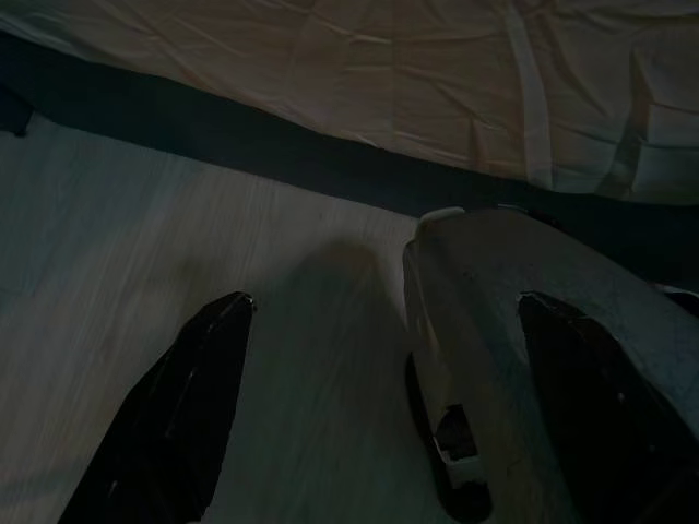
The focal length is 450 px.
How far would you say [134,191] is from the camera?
1.986 ft

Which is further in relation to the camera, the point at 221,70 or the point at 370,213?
the point at 370,213

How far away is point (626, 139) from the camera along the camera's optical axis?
0.265 m

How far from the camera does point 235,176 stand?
59.5 centimetres

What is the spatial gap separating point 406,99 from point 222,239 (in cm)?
35.6

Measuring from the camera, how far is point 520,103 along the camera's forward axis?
0.871 ft

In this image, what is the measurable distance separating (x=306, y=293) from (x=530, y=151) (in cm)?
32.6

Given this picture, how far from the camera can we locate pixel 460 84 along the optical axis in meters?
0.269

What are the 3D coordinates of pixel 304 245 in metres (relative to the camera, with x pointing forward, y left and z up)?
(0.566, 0.062, 0.020)

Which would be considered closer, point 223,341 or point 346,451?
point 223,341

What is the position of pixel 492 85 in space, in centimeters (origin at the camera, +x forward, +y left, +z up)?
(26.2, -8.2, 10.3)

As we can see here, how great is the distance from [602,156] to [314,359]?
369mm

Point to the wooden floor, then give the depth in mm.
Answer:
(131,274), 573 mm

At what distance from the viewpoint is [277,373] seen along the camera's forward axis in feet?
1.727

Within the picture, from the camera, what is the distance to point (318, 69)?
0.963 ft

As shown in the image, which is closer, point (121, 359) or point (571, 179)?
point (571, 179)

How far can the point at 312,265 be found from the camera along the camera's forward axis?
55.8 cm

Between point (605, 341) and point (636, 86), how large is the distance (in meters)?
0.207
